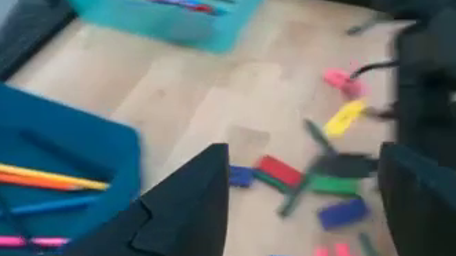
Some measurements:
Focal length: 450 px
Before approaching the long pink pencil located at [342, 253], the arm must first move 2in to the right and 9in down.
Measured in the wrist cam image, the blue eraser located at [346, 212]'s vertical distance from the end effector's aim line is 8in down.
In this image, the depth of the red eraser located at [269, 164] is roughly 19in.
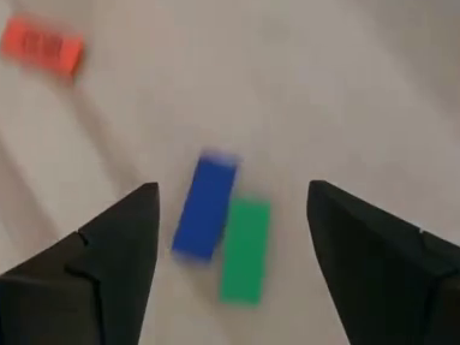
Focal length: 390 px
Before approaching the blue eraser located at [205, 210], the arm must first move 0in to the left and 2in down.
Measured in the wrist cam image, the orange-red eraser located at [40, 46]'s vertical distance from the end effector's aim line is 1in up.
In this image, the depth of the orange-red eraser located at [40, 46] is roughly 8in.
